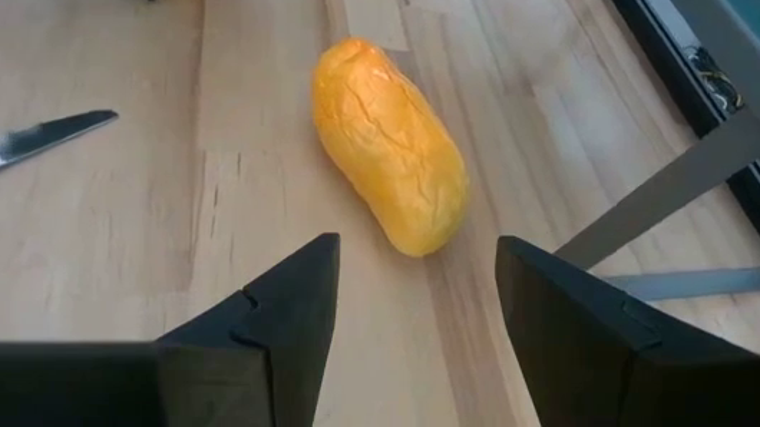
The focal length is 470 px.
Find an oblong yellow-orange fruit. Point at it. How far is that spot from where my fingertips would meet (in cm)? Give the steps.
Where the fingertips would meet: at (427, 252), depth ≈ 10.9 cm
Oblong yellow-orange fruit: at (387, 148), depth ≈ 21.5 cm
Ahead = object depth − fingertip depth = 21.5 − 10.9 = 10.6 cm
Right of the fingertips ≈ -0.8 cm
Down from the fingertips ≈ -3.0 cm
Total distance = √(ahead² + right² + down²) = √(10.6² + (-0.8)² + (-3.0)²) = 11.0 cm
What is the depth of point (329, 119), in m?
0.229
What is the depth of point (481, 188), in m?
0.280
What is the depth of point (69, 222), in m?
0.196
